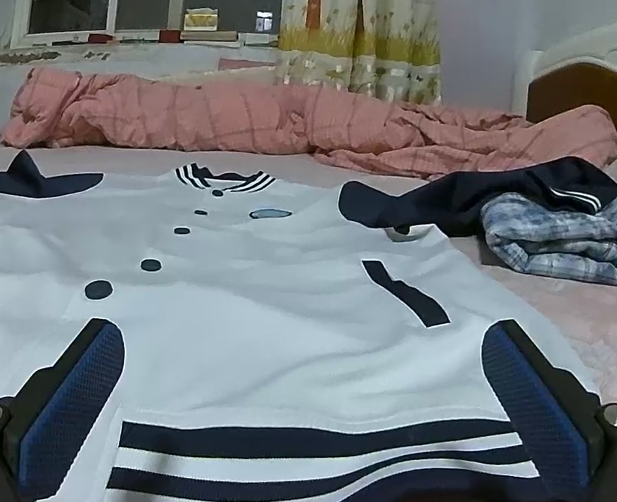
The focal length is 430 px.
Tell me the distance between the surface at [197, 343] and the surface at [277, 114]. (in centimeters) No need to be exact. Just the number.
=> 107
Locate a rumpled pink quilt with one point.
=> [304, 128]
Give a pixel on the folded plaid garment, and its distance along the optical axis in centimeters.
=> [564, 238], 40 cm
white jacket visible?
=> Yes.
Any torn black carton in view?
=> No.
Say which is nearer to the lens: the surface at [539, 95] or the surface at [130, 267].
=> surface at [130, 267]
